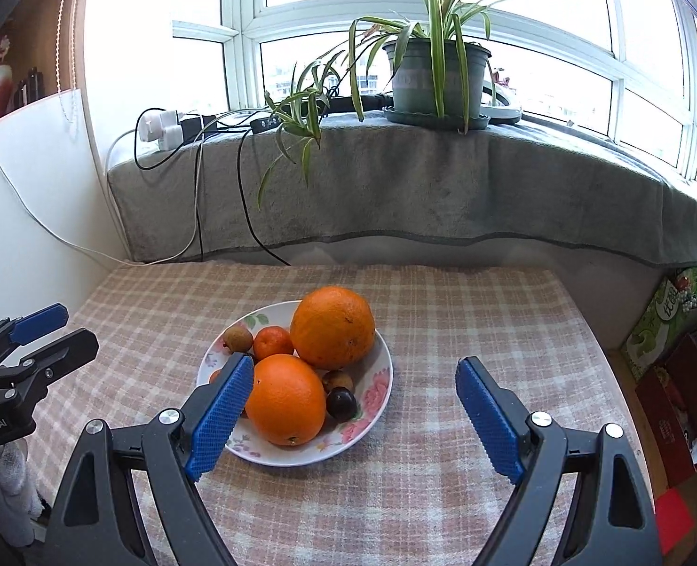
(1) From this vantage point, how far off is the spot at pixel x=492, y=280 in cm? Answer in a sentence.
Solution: The distance from the camera to the spot at pixel x=492, y=280 is 37.2 cm.
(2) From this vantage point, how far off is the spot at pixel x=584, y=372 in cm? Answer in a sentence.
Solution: The distance from the camera to the spot at pixel x=584, y=372 is 23.1 cm.
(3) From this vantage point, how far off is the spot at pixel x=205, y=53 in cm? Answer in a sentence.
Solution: The distance from the camera to the spot at pixel x=205, y=53 is 68.4 cm.
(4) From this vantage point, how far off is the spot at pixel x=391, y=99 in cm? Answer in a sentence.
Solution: The distance from the camera to the spot at pixel x=391, y=99 is 42.1 cm.
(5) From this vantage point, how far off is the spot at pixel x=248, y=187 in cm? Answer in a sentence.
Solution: The distance from the camera to the spot at pixel x=248, y=187 is 38.6 cm.
